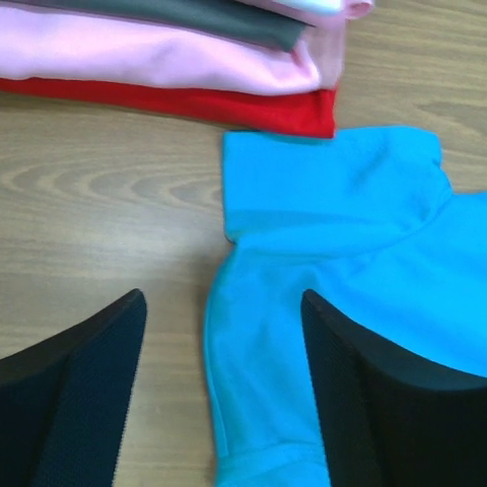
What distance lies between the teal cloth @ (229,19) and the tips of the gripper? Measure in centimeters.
13.6

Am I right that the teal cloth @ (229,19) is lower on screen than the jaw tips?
no

